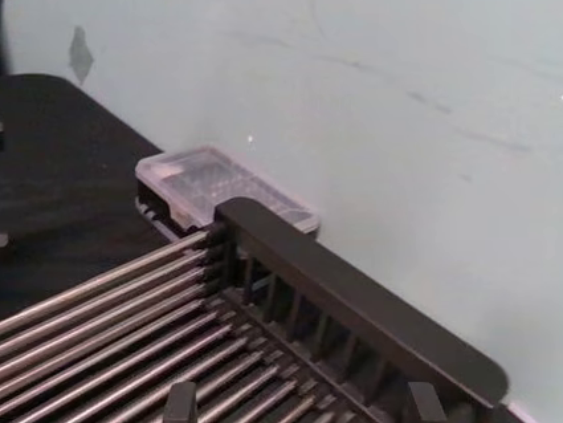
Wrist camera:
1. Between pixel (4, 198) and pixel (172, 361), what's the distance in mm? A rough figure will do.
about 267 millimeters
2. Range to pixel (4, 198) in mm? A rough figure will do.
about 493 millimeters
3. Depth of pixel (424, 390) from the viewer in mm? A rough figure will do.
about 170 millimeters
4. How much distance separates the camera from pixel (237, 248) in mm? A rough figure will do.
about 381 millimeters
